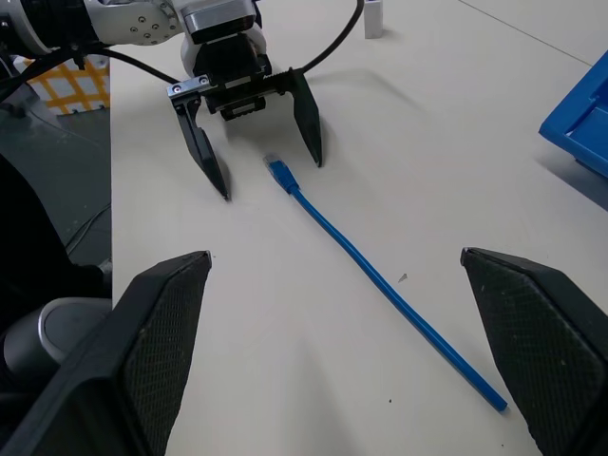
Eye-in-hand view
Q1. Determine the additional camera distance of pixel column 284, row 175 over pixel column 182, row 257. I need it in millimetres. A rough figure will do. Digits only.
A1. 182

Q2. Determine the additional camera distance of pixel column 240, row 226 over pixel column 406, row 442. I need it in millimetres. A rough figure will do. Digits only.
A2. 89

Q3. Determine the additional camera distance of pixel column 107, row 31 over pixel column 593, row 220. I need it in millimetres. A rough figure will do. Digits only.
A3. 76

Q4. What's the z-distance of pixel column 580, row 48 from the camera (millimetres)? A rough figure will do. Digits only.
A4. 320

Q5. Estimate the true distance between pixel column 240, row 226 and pixel column 580, row 48. I need it in millimetres. A rough figure will do. Digits only.
A5. 327

